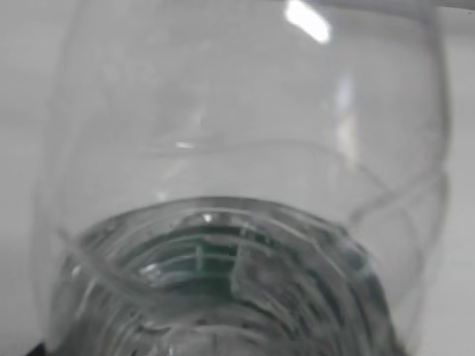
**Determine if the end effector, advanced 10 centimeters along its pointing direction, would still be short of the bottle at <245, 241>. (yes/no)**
no

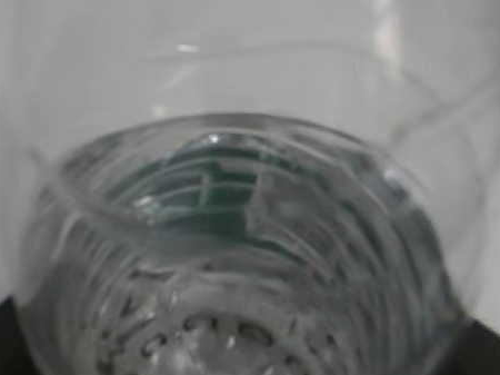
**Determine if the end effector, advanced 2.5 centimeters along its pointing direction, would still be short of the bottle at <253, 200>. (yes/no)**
yes

